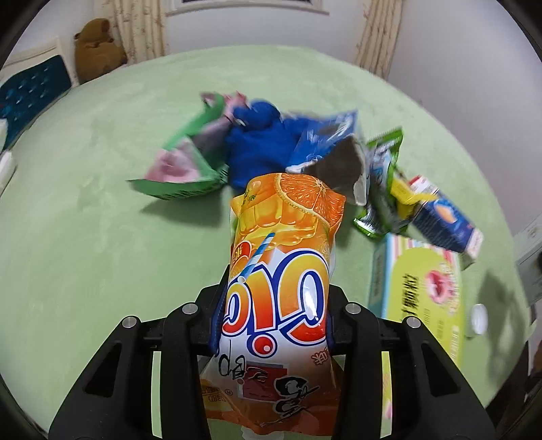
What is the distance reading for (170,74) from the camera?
542 millimetres

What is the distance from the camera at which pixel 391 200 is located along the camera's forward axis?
0.511 ft

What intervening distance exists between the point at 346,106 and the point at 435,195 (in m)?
0.290

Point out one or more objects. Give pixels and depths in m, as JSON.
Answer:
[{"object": "blue carton", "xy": [444, 220], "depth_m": 0.160}, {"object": "bed", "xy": [102, 237], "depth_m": 0.161}]

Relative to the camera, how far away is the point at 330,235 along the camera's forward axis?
10.2 cm

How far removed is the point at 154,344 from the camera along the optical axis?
0.201ft

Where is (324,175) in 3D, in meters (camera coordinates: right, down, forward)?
(0.036, -0.031, 0.140)

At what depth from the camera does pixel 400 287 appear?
114mm

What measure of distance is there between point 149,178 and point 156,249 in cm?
6.2

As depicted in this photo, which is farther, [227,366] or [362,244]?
[362,244]

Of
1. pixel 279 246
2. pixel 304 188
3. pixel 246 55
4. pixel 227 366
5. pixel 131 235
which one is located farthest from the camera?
pixel 246 55

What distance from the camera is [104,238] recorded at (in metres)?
0.160

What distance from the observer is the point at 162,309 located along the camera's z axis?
0.129 metres

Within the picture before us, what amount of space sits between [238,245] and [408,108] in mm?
631

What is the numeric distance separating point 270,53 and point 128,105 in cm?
72.6

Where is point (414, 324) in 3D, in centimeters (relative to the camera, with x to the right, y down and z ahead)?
(5.8, 4.2, 6.2)

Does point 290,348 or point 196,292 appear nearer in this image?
point 290,348

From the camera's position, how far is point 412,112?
1.383 ft
